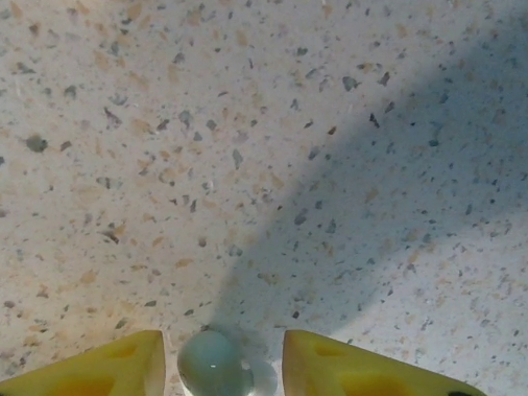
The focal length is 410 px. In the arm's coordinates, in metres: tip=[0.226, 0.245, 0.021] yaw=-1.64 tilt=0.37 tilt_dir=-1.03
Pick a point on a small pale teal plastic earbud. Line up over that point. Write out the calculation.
Small pale teal plastic earbud: pixel (211, 374)
Where the gripper would land: (213, 332)
Error right in the image: about -0.002 m
Error up in the image: about -0.008 m
Image right, in the arm's axes = (cos(yaw), sin(yaw)) = (cos(-1.64), sin(-1.64)) = (-0.069, -0.998)
Image up, in the arm's axes = (-sin(yaw), cos(yaw)) = (0.998, -0.069)
Move = error right * image right + error up * image up = -0.002 * (-0.069, -0.998) + (-0.008) * (0.998, -0.069) = (-0.008, 0.003) m
New position = tip + move = (0.226, 0.245) + (-0.008, 0.003) = (0.218, 0.248) m
Distance to move = sqrt((-0.008)^2 + 0.003^2) = 0.009 m
Lined up before moving (within 0.02 m)? 0.009 < 0.02, so yes
